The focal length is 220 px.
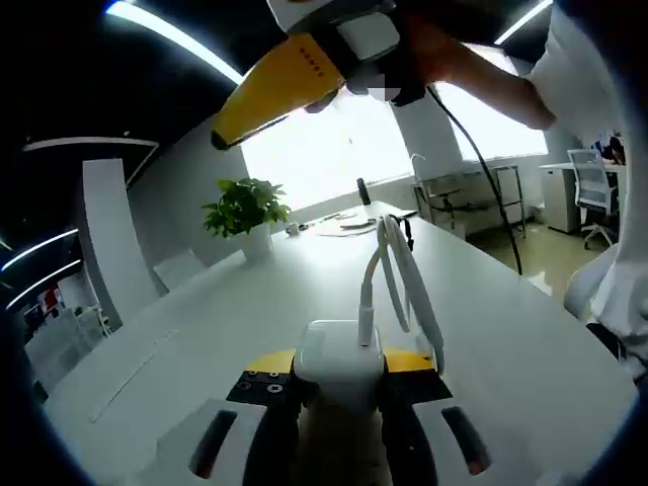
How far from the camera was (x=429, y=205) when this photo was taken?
212.9cm

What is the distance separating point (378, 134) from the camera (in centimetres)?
207.6

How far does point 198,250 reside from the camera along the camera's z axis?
8.098 ft

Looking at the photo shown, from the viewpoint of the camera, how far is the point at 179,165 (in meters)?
2.181

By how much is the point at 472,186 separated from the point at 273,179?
7.416 feet

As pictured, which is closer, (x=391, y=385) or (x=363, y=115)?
(x=391, y=385)

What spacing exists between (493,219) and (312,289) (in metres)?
2.639

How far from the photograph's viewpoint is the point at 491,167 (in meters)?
1.776

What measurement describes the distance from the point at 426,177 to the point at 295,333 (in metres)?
2.269

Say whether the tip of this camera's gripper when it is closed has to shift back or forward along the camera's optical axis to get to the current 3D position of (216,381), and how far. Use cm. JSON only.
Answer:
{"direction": "forward", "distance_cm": 5.4}

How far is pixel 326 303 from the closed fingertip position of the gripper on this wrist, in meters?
0.171

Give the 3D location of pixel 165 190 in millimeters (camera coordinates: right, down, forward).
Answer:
(-2419, -891, 2269)

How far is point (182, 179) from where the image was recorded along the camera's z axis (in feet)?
7.316

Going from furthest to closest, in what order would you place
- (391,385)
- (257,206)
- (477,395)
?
(257,206) > (477,395) > (391,385)

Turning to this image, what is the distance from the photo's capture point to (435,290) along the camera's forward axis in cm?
22.9

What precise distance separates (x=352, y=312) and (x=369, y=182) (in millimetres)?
2181

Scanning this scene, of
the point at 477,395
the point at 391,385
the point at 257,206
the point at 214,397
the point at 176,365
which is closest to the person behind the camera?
the point at 391,385

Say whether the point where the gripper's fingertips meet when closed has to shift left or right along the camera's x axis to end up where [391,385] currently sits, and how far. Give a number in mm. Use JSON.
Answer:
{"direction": "right", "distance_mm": 25}

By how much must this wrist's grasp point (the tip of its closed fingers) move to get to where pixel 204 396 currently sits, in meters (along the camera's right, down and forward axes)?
(-0.133, 0.098, 0.030)

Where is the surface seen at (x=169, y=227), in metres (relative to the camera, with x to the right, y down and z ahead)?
(-2.358, -0.369, 2.389)

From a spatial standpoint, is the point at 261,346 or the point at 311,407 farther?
the point at 261,346

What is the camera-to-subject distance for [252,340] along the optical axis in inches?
9.78

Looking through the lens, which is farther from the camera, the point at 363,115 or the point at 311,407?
the point at 363,115

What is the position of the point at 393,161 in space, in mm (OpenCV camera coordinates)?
(648, -1008, 2149)

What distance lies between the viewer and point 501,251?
174.2 cm

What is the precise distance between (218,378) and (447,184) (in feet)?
8.037

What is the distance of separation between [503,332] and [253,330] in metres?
0.296
